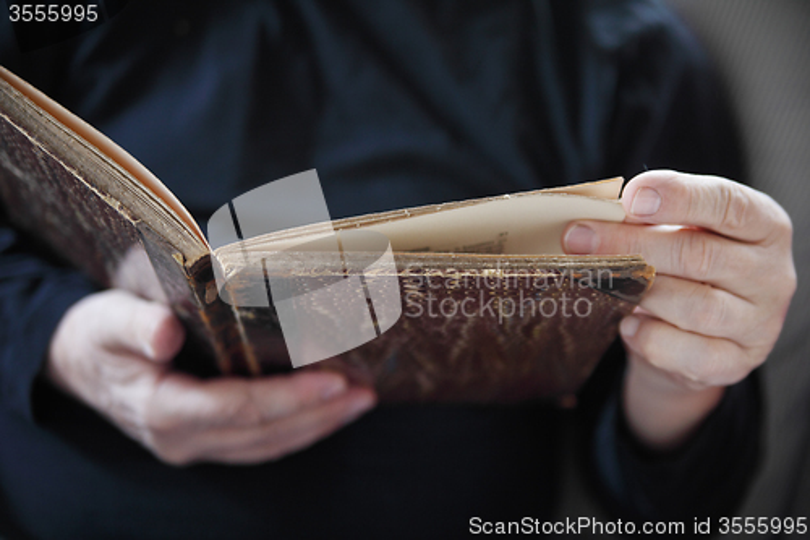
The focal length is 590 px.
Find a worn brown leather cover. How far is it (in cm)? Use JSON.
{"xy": [483, 325], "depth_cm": 24.3}
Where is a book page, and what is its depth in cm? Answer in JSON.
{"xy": [465, 224], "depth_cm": 20.6}
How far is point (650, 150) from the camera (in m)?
0.323
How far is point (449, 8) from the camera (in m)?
0.320
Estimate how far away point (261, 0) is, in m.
0.314
